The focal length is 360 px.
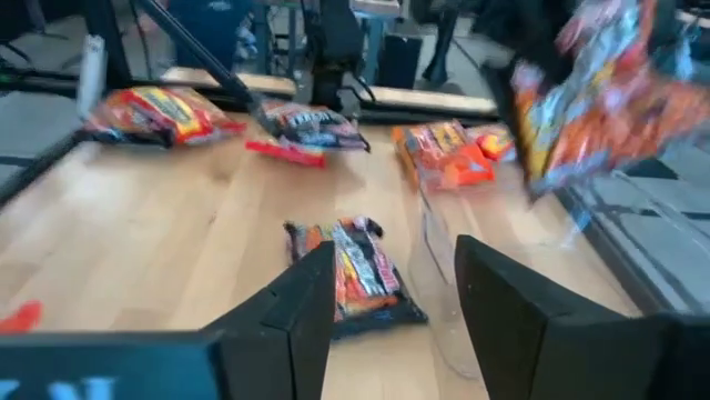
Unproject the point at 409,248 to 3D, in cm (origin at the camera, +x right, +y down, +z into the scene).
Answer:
(6.4, 5.5, 41.7)

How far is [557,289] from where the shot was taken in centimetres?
7.4

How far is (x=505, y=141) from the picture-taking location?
0.549 metres

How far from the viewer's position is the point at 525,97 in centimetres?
28.4

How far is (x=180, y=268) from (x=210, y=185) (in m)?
0.141

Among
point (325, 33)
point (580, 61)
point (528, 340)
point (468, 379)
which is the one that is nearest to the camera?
point (528, 340)

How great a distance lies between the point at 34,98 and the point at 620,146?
0.805 metres

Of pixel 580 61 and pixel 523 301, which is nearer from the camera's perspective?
pixel 523 301

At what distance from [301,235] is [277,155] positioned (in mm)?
181

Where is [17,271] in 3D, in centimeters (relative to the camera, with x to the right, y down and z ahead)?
(-31.3, 6.6, 33.3)

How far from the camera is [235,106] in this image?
628 mm

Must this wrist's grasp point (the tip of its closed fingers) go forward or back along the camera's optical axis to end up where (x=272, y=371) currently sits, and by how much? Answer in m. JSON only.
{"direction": "back", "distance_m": 0.058}

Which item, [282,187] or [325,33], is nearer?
[282,187]

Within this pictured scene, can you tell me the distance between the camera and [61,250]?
1.176 feet

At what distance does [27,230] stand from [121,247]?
103 millimetres

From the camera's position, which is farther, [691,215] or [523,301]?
[691,215]

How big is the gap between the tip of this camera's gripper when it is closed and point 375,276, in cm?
23.0

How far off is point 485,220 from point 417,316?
0.207 m

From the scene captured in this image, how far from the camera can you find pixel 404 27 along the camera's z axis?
231.5cm

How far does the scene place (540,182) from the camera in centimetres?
26.8

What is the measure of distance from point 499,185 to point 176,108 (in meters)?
0.492

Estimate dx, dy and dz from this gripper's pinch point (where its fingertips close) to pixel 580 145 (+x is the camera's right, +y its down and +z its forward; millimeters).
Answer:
(144, -56, 136)

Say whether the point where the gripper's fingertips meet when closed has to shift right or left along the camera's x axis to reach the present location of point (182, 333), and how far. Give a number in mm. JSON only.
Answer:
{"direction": "left", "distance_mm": 28}

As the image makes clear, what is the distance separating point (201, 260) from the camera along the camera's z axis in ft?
1.211

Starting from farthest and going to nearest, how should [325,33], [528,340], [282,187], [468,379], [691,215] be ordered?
[691,215] > [325,33] > [282,187] > [468,379] > [528,340]

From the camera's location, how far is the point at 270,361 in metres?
0.050

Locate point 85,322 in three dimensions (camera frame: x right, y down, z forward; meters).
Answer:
(-0.226, 0.103, 0.301)
